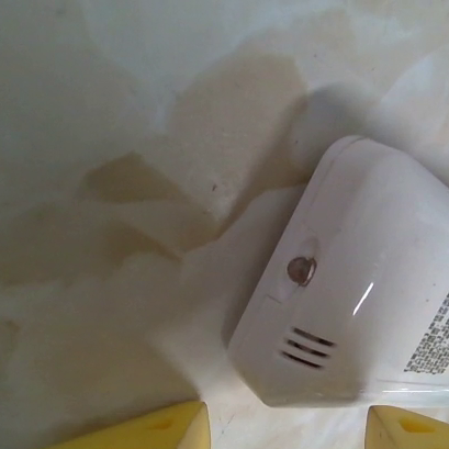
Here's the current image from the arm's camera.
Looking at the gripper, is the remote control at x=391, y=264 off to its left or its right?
right
